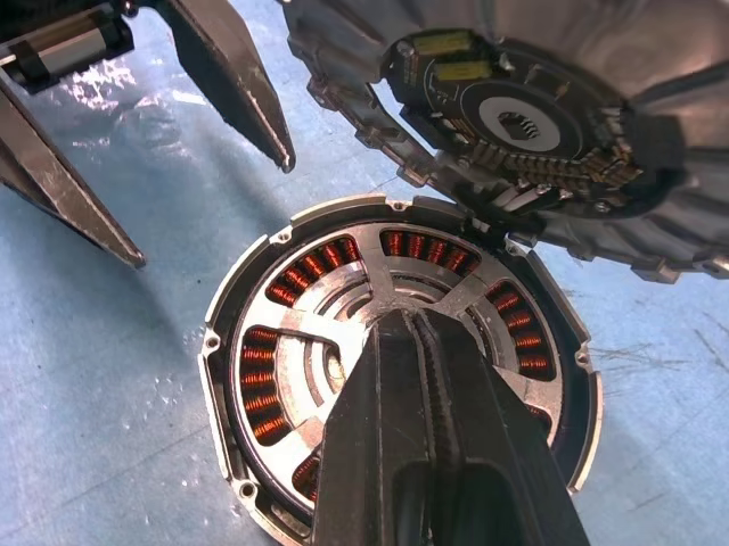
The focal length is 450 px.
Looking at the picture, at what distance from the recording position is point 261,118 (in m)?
0.124

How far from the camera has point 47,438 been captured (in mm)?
121

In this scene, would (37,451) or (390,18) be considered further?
(37,451)

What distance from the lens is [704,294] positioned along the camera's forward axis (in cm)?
16.7

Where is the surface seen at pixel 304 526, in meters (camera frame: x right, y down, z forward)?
(-0.012, 0.055, 0.098)

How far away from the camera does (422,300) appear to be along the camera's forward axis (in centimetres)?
11.4

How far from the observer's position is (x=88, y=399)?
12.7 cm

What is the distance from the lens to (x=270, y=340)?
0.371ft

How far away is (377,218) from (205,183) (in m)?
0.080

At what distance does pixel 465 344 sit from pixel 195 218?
0.117 meters

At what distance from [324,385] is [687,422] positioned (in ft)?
0.393

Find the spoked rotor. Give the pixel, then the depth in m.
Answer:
[342, 330], 0.110 m

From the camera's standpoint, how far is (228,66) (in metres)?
0.122

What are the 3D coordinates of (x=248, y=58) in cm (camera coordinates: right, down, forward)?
(-3.1, -6.0, 12.5)

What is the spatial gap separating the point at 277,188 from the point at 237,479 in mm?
110

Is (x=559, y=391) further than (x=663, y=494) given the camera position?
No

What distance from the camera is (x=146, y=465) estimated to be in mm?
121
